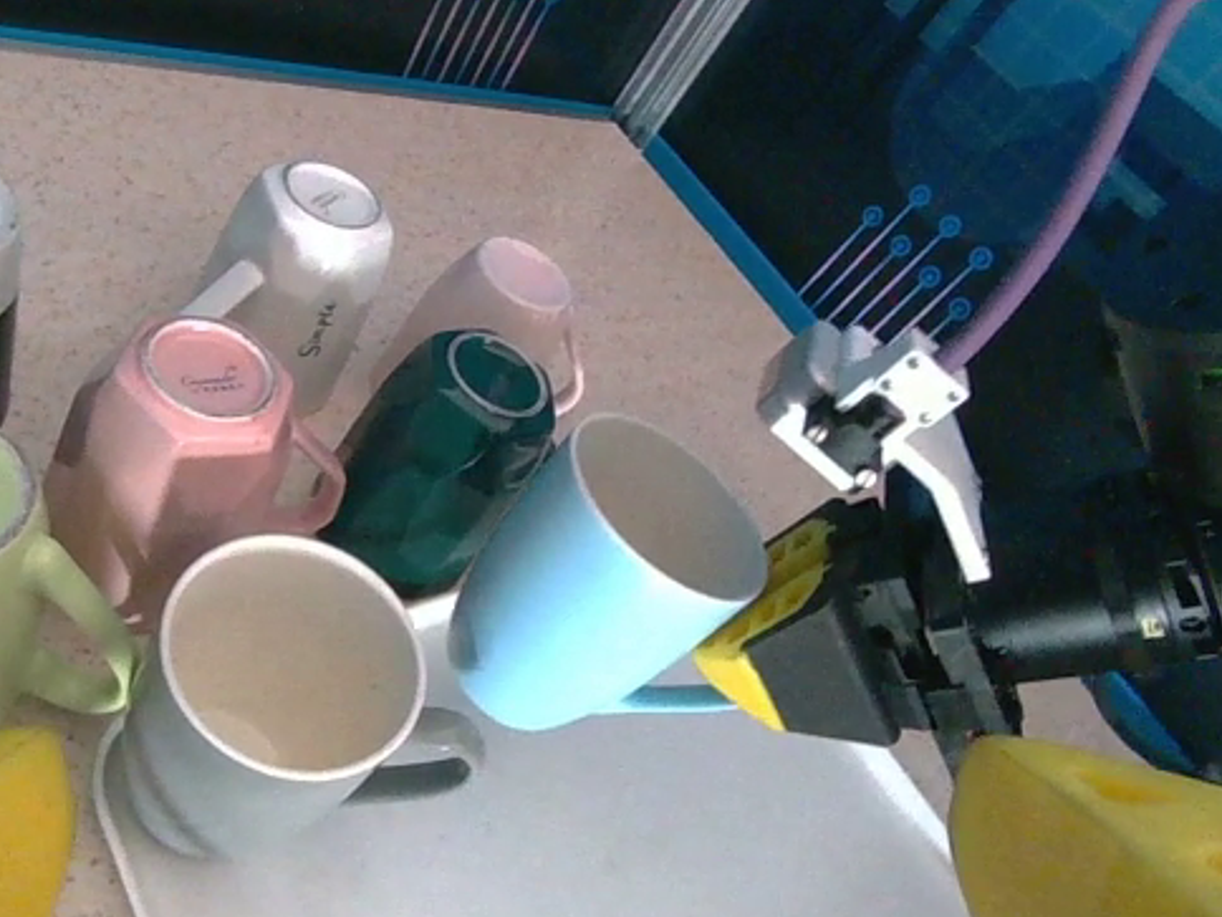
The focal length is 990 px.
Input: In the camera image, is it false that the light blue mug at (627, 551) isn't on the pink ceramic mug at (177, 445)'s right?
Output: yes
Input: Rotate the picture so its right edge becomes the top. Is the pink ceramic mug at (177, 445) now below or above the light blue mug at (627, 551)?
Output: below
